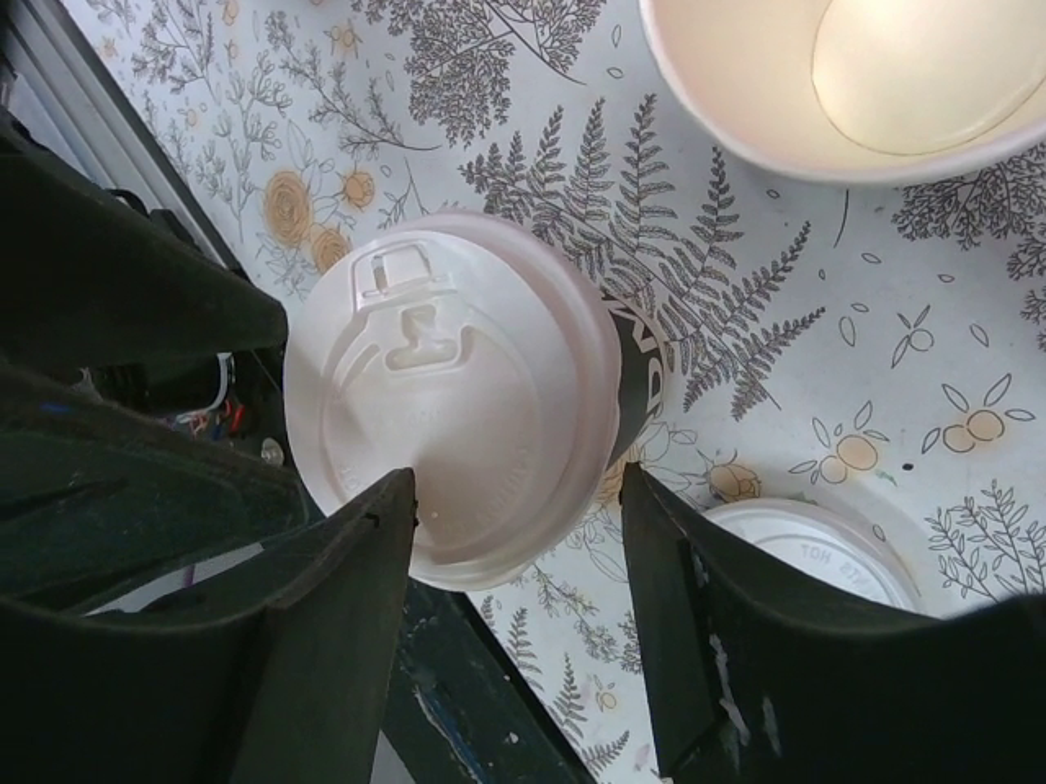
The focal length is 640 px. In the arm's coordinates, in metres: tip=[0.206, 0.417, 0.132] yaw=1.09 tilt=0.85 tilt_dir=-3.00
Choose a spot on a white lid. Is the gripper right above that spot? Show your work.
White lid: pixel (801, 534)
Where the gripper would land: (517, 481)
Error right in the image ~ 0.045 m
Error up in the image ~ -0.041 m
Image right, in the arm's axes = (cos(yaw), sin(yaw)) = (cos(1.09), sin(1.09)) = (0.462, 0.887)
Image up, in the arm's axes = (-sin(yaw), cos(yaw)) = (-0.887, 0.462)
Move = error right * image right + error up * image up = 0.045 * (0.462, 0.887) + (-0.041) * (-0.887, 0.462) = (0.057, 0.021) m
Target = tip + move = (0.206, 0.417) + (0.057, 0.021) = (0.263, 0.438) m
Distance to move = sqrt(0.057**2 + 0.021**2) = 0.061 m
Lined up (within 0.02 m)? 0.061 >= 0.02, so no
